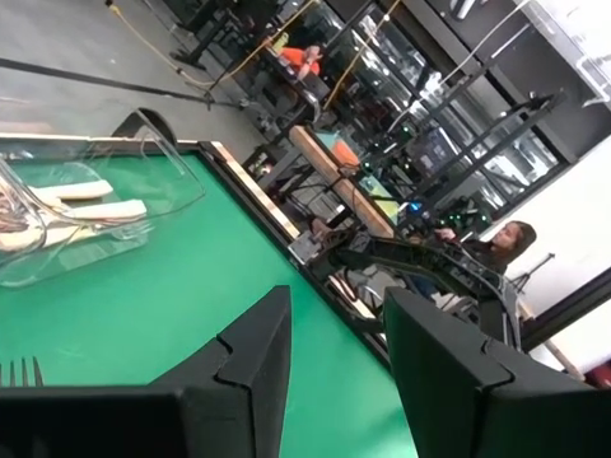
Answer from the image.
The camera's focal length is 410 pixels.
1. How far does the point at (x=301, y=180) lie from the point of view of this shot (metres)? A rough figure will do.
2.98 metres
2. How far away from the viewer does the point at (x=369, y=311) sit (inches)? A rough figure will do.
37 inches
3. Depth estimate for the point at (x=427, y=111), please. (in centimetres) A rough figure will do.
449 centimetres
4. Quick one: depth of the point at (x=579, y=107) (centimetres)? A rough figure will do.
425 centimetres
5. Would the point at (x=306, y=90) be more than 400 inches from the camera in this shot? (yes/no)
No
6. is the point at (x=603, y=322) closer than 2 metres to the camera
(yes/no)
No
